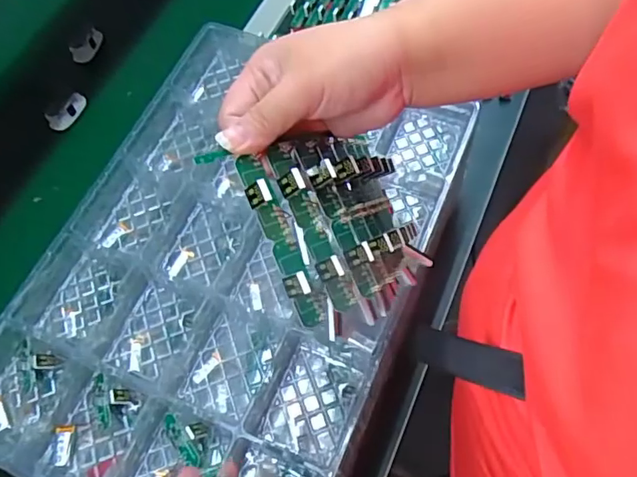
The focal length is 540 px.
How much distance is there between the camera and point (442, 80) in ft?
0.998

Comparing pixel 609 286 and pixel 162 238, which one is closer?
pixel 609 286

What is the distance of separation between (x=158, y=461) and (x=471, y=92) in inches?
14.21

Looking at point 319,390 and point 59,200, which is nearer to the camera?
point 319,390

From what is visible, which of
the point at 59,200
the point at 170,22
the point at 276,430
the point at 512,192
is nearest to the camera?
the point at 276,430

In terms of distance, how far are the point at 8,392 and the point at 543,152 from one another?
1057 millimetres

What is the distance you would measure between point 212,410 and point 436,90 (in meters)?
0.303

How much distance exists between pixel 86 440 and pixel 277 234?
279 millimetres

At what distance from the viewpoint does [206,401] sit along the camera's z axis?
44.3 cm

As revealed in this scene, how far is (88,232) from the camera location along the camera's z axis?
0.516m

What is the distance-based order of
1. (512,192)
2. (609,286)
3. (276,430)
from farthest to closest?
(512,192), (276,430), (609,286)

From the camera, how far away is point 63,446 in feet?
1.387

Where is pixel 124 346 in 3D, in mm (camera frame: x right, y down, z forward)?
(-170, 94, 470)

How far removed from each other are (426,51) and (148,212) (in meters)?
0.333

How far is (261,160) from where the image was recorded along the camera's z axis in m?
0.289

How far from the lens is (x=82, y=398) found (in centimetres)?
44.9

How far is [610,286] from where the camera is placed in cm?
19.3

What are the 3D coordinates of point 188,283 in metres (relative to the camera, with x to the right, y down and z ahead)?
(-0.117, 0.041, 0.486)

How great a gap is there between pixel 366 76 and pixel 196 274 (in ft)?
0.913

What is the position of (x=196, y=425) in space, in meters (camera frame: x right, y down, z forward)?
(-0.098, 0.150, 0.431)

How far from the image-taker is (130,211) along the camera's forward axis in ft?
1.726

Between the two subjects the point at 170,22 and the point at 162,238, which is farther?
the point at 170,22

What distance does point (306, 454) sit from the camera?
0.423 metres
